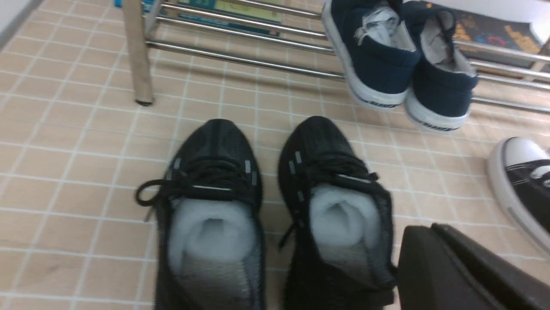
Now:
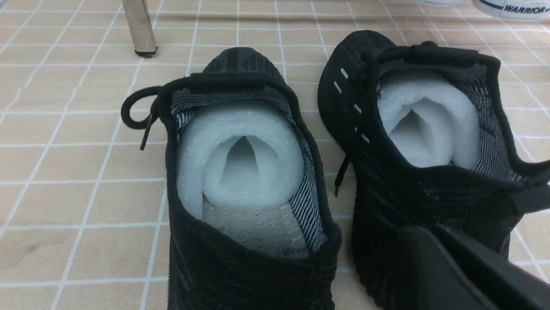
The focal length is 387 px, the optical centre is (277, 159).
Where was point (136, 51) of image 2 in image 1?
[136, 99]
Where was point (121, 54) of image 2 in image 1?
[122, 99]
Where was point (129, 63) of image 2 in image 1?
[129, 109]
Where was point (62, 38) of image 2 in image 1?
[72, 74]
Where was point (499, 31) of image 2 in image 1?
hidden
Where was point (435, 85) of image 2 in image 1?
[352, 194]
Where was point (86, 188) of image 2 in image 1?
[92, 223]
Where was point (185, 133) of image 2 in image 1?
[176, 212]
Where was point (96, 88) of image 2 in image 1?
[102, 131]
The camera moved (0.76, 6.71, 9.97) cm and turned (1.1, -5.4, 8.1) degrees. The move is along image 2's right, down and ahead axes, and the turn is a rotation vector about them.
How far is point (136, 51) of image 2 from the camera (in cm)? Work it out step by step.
In image 1: (136, 99)
Lens distortion: small
With the camera's turn undone = (136, 99) rotated by (-1.1, 5.4, -8.1) degrees = (170, 126)
Shift in y = 126 − 51 = 75 px
Pixels from centre = 126 − 159 = -33 px
Depth = (focal length × move down − pixels from centre × move ahead) / shift = (387 × 6.71 − (-33) × 9.97) / 75 = (2596.77 − (-329.01)) / 75 = 2925.78 / 75 = 39.0 cm
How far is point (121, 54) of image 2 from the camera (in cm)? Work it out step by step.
In image 1: (122, 99)
Lens distortion: small
With the camera's turn undone = (122, 99) rotated by (-1.1, 5.4, -8.1) degrees = (157, 128)
Shift in y = 128 − 54 = 74 px
Pixels from centre = 128 − 159 = -31 px
Depth = (focal length × move down − pixels from centre × move ahead) / shift = (387 × 6.71 − (-31) × 9.97) / 74 = (2596.77 − (-309.07)) / 74 = 2905.84 / 74 = 39.3 cm
